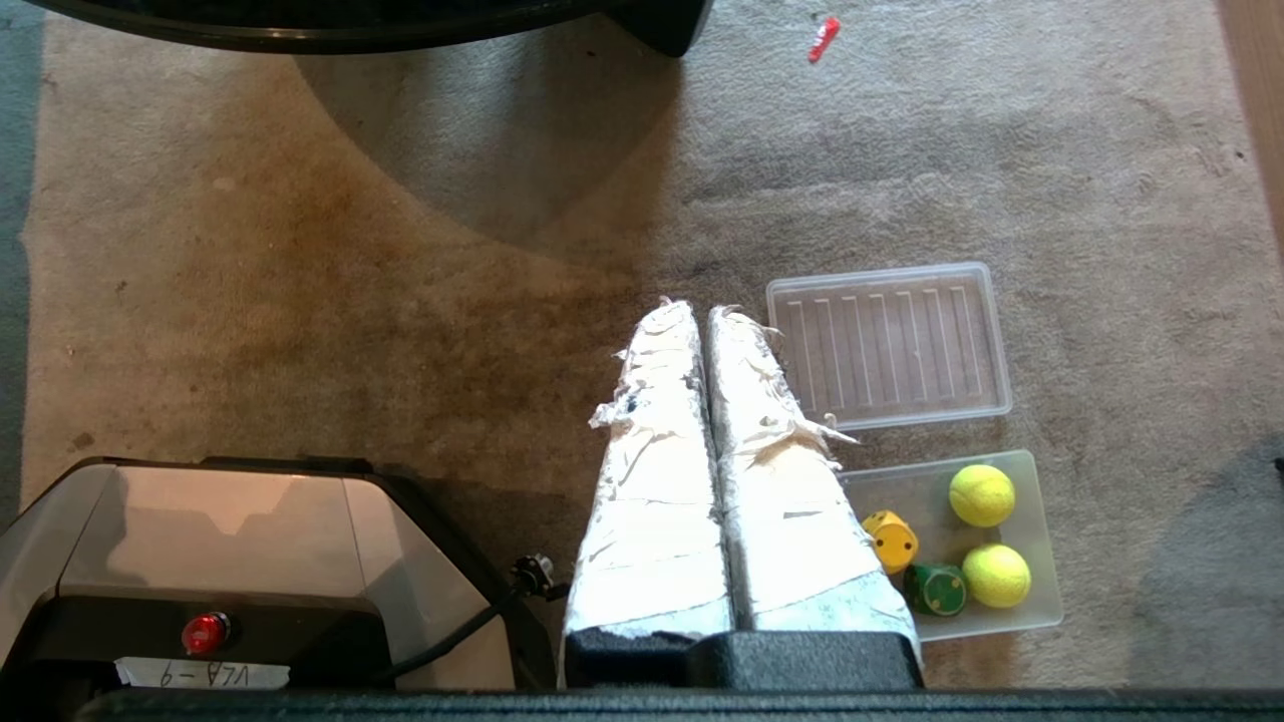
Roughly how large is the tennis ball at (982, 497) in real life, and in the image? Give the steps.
Physical span ≈ 6.5 cm
Opposite edges: (982, 465), (982, 526)
Span in the image = 526 - 465 = 61 px
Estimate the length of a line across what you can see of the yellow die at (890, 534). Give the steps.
Physical span ≈ 6.0 cm
Opposite edges: (879, 511), (906, 566)
Span in the image = sqrt((906 - 879)^2 + (566 - 511)^2) = 61 px
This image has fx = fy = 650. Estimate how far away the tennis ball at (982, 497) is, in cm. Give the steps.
Depth = focal length * physical span / span in the image = 650 * 6.5 / 61 = 69.3 cm
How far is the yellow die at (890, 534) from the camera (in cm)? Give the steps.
Depth = focal length * physical span / span in the image = 650 * 6.0 / 61 = 63.9 cm
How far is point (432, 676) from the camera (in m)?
0.49
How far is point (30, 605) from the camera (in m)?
0.48
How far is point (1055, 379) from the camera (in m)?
0.75
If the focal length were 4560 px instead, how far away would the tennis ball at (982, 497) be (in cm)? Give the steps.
Depth = focal length * physical span / span in the image = 4560 * 6.5 / 61 = 485.9 cm
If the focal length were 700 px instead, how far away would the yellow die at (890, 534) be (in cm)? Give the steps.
Depth = focal length * physical span / span in the image = 700 * 6.0 / 61 = 68.9 cm
